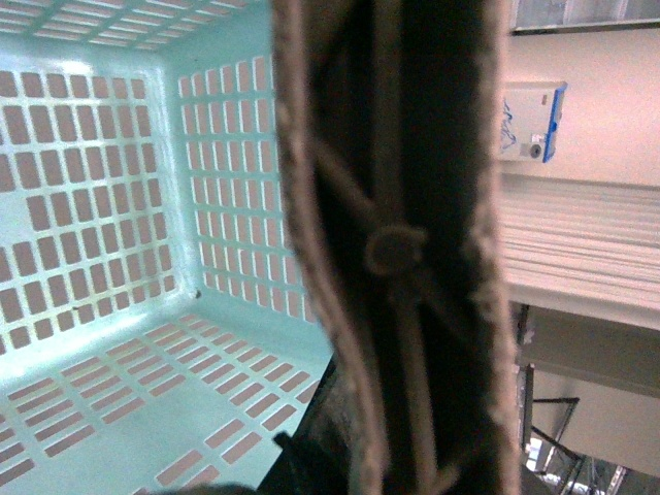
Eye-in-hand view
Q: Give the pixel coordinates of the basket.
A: column 103, row 205
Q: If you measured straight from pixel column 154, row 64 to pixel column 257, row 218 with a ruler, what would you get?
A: About 0.128 metres.
